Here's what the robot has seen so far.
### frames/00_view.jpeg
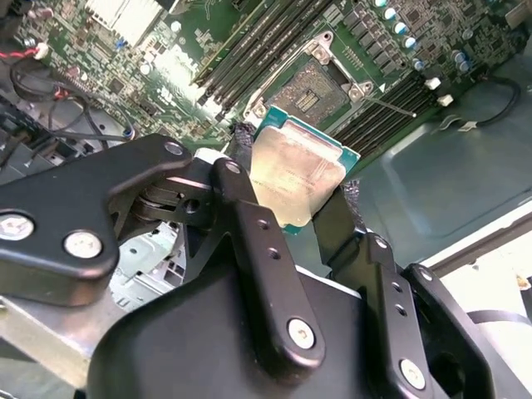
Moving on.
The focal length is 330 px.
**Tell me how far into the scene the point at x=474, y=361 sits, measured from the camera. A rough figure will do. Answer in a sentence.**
The distance from the camera to the point at x=474, y=361 comes out to 8 centimeters.

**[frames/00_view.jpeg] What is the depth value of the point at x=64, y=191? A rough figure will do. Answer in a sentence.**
In camera coordinates, the point at x=64, y=191 has a depth of 7 centimeters.

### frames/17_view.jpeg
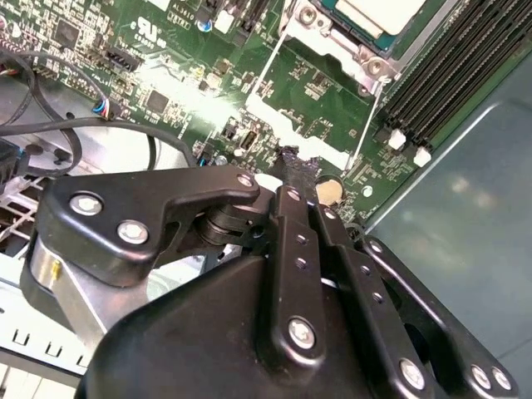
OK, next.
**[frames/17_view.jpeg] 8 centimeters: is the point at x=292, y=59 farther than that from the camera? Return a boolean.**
True

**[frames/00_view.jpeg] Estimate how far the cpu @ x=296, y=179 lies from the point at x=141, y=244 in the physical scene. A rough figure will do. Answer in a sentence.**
The point at x=141, y=244 and the cpu @ x=296, y=179 sit about 20 centimeters from each other.

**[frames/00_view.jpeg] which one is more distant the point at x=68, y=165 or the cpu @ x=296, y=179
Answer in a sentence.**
Between the cpu @ x=296, y=179 and the point at x=68, y=165, the one that lies farther from the camera is the cpu @ x=296, y=179.

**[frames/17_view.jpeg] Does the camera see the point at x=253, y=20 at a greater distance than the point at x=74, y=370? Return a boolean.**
False

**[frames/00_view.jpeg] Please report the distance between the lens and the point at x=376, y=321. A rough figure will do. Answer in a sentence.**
Relative to the camera, the point at x=376, y=321 sits at a depth of 8 centimeters.

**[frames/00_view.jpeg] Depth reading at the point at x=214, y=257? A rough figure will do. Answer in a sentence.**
The z-distance from the camera to the point at x=214, y=257 is 9 centimeters.

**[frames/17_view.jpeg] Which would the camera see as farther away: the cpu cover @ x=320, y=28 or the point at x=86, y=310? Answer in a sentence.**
Of the pair the cpu cover @ x=320, y=28 and the point at x=86, y=310, the one farther out is the cpu cover @ x=320, y=28.

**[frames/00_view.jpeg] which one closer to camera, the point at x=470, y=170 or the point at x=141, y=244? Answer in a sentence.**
The nearer to the camera, of the point at x=470, y=170 and the point at x=141, y=244, is the point at x=470, y=170.

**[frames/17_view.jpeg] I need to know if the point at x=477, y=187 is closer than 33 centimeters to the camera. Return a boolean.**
True

